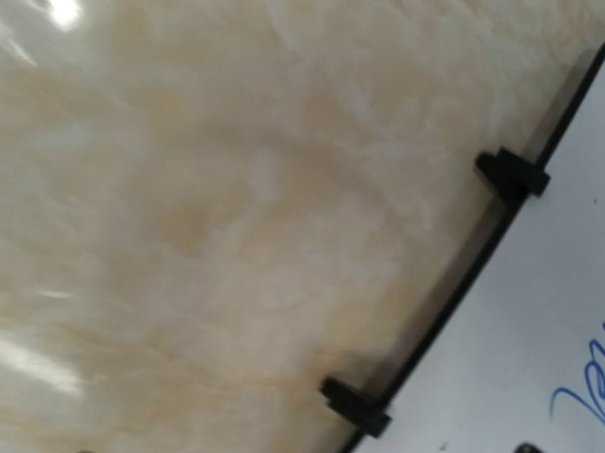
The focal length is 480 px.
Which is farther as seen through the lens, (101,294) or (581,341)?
(581,341)

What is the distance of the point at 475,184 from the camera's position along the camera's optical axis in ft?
0.867

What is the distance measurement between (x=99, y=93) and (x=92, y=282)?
7.9cm

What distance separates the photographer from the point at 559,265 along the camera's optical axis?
0.764 ft

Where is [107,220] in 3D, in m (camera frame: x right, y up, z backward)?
(-0.081, 0.002, -0.194)

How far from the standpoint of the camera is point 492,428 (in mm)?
220

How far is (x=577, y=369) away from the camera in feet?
0.713

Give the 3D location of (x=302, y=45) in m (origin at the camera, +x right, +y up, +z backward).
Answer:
(0.000, 0.082, -0.212)

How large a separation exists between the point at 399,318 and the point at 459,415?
0.062m

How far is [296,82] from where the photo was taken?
214 mm

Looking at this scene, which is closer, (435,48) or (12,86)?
(12,86)

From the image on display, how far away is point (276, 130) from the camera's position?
8.45 inches

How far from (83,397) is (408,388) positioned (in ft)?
0.515

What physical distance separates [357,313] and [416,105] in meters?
0.112

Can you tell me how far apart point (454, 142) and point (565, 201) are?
6.8 centimetres

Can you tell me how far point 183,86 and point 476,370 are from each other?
192 mm

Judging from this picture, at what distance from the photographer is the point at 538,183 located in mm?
239

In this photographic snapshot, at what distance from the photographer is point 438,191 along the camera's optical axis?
25.5cm

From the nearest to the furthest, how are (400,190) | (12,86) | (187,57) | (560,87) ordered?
1. (12,86)
2. (187,57)
3. (400,190)
4. (560,87)

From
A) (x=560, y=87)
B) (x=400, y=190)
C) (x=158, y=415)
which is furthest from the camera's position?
(x=560, y=87)

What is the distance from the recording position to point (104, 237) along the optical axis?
19.4 centimetres

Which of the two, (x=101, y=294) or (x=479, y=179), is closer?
(x=101, y=294)

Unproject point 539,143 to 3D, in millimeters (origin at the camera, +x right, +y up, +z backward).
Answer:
(146, 51, -278)
